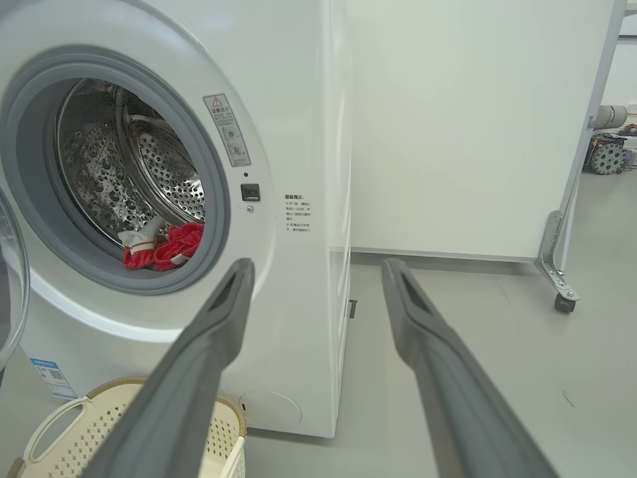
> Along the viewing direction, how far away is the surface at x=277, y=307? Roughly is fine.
Somewhere near 43 cm.
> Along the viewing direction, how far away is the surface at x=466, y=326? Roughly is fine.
Somewhere near 82 cm.
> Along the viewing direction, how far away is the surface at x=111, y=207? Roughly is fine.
Somewhere near 68 cm.
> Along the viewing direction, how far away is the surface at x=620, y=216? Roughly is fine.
Somewhere near 147 cm.
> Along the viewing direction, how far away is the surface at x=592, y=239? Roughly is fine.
Somewhere near 127 cm.
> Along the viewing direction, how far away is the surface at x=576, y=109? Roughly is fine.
Somewhere near 82 cm.
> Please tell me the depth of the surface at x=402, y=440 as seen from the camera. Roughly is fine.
55 cm, roughly.
